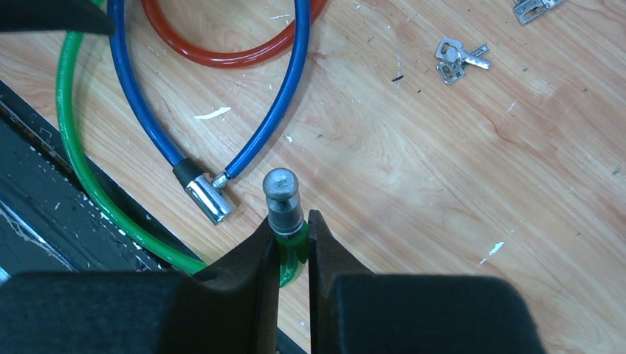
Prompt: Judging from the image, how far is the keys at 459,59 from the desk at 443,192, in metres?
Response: 0.104 metres

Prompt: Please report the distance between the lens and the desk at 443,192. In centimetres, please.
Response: 25.7 centimetres

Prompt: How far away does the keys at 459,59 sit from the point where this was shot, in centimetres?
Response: 24.2 centimetres

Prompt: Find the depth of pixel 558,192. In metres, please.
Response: 0.245 metres

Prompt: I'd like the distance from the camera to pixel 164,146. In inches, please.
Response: 10.6 inches

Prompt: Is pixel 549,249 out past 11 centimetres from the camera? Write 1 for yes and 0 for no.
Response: 1

